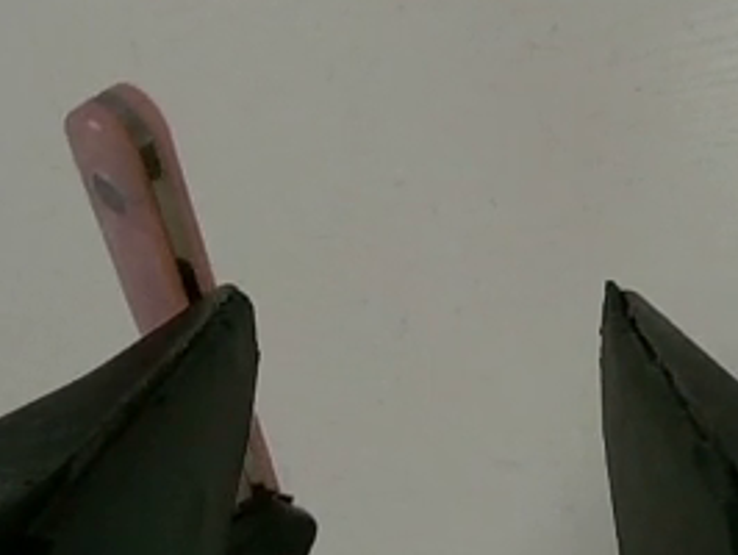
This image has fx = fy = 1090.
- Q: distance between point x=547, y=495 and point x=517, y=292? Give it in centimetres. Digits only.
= 6.3
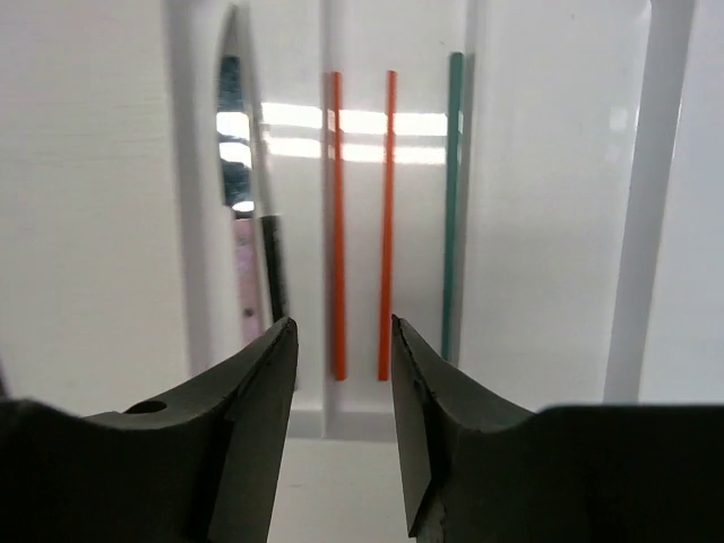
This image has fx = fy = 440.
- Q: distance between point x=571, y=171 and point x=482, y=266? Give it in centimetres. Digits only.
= 7.7
